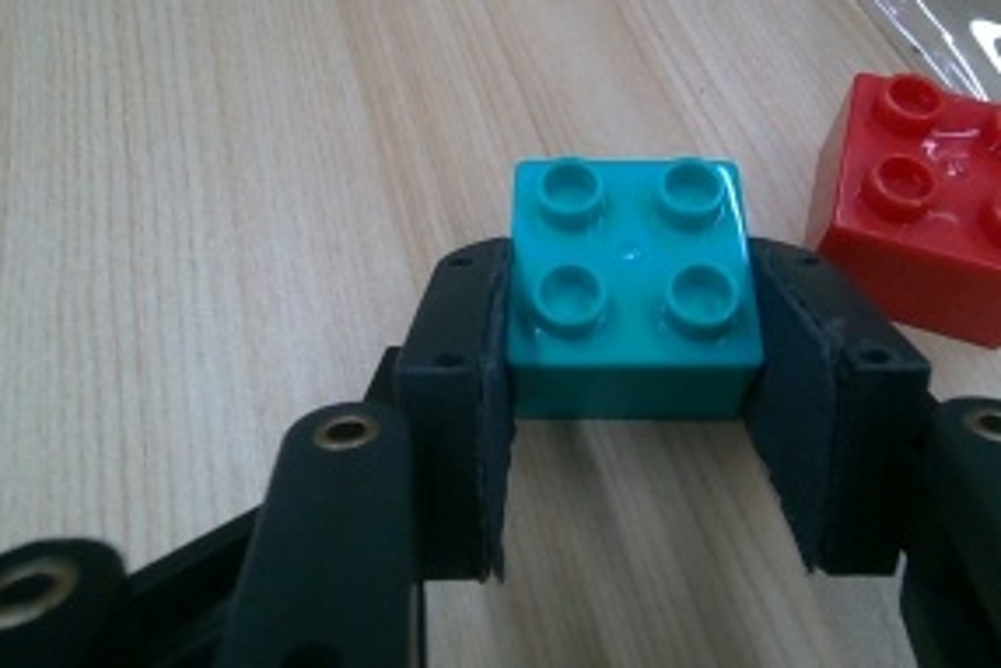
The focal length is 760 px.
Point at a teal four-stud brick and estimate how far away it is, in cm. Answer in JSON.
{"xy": [631, 288], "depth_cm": 8.9}
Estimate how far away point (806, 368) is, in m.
0.075
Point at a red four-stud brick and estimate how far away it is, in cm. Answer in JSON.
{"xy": [950, 201], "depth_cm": 10.6}
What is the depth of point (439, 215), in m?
0.125
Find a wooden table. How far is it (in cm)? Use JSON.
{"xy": [180, 180], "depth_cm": 12.9}
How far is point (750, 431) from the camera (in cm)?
10.0
